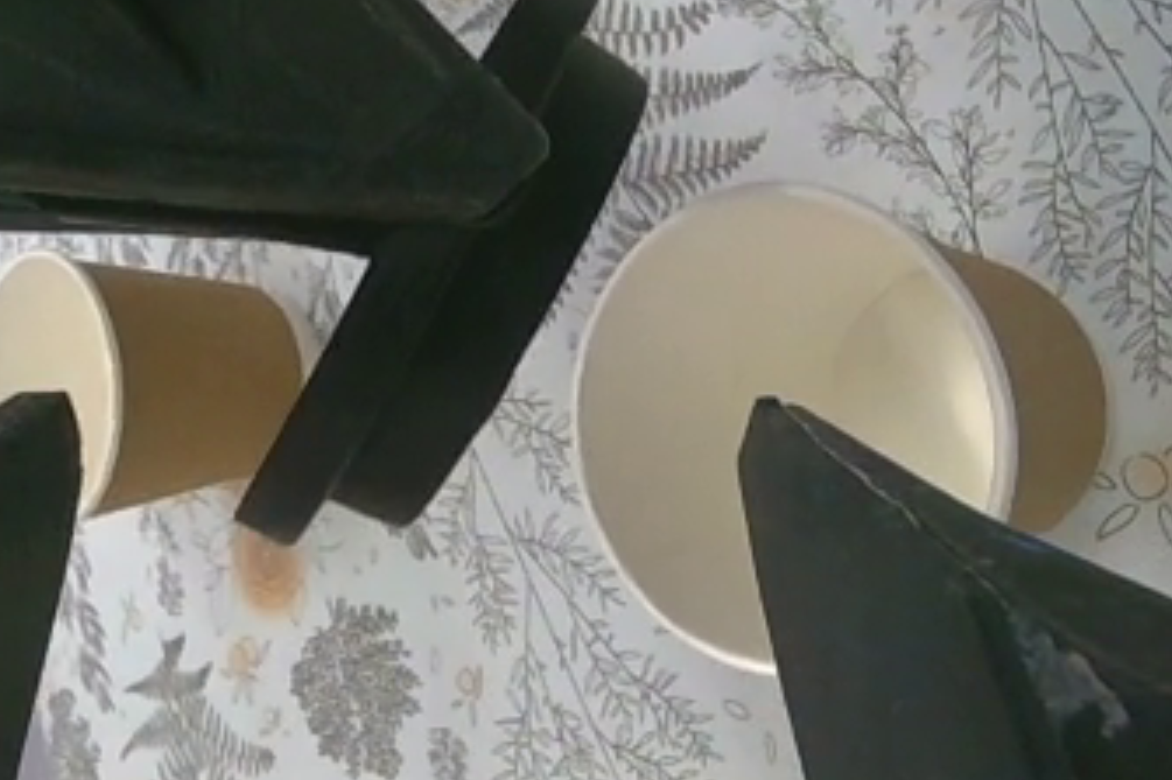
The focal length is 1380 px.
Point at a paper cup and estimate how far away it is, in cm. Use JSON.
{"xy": [176, 372], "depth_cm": 41.5}
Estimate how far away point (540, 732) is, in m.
0.399
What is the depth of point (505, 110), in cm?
14.6
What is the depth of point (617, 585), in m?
0.381
